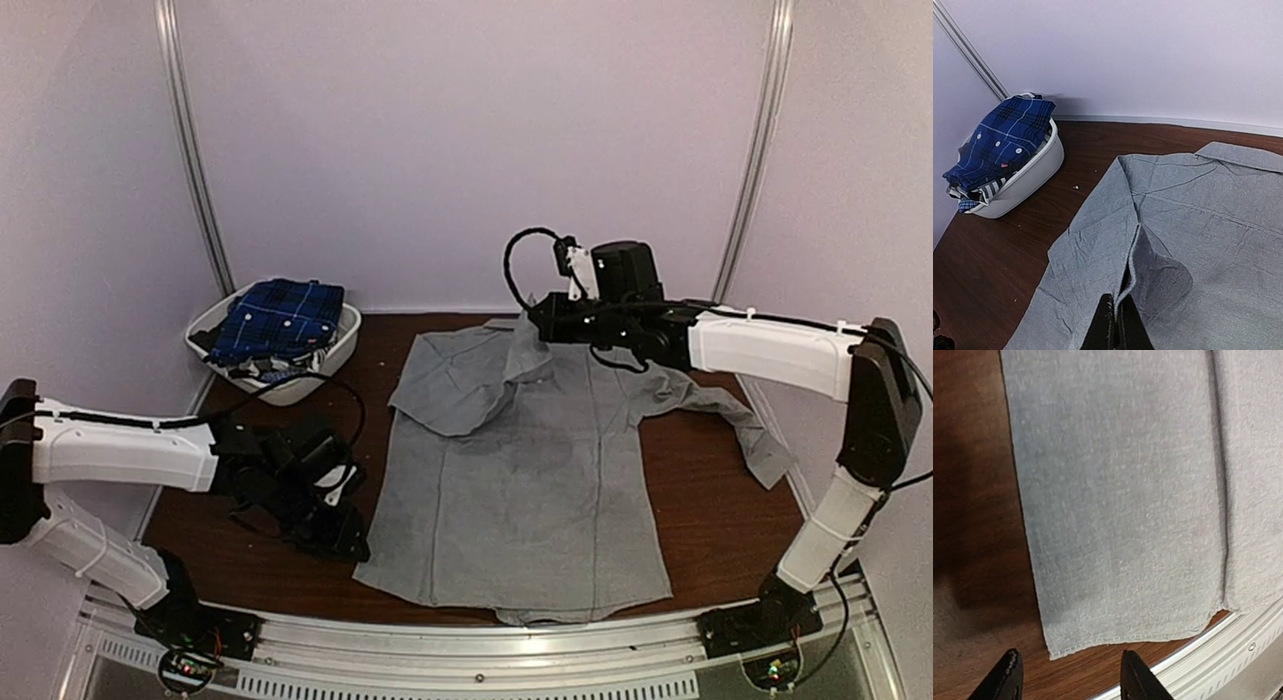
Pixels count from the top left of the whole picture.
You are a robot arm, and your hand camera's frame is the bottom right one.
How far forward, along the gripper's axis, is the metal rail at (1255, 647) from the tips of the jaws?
0.091 m.

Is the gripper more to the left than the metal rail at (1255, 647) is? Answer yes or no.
Yes.

